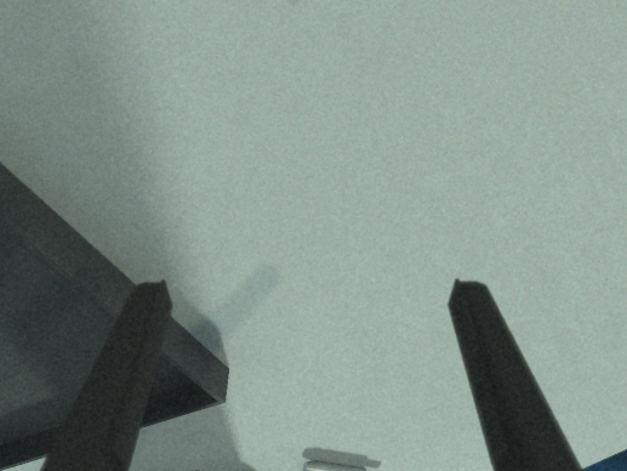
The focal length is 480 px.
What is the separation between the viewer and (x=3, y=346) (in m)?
0.21

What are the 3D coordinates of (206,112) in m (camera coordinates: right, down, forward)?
(-0.031, -0.036, 0.140)

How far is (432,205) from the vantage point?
6.55 inches

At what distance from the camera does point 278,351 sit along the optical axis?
0.22 meters

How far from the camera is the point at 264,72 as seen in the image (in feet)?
0.43

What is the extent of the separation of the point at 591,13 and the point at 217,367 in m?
0.19

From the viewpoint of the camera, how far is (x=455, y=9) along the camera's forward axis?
12.3 cm

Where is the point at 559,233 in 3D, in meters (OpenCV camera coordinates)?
(0.091, -0.001, 0.177)

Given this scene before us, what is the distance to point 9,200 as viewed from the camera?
0.481 feet

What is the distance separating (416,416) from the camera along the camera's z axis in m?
0.27

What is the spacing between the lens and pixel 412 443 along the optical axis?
0.940 ft

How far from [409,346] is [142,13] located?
0.17m

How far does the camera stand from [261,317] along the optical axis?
0.668 ft

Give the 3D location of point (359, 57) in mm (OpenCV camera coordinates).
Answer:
(13, -49, 131)
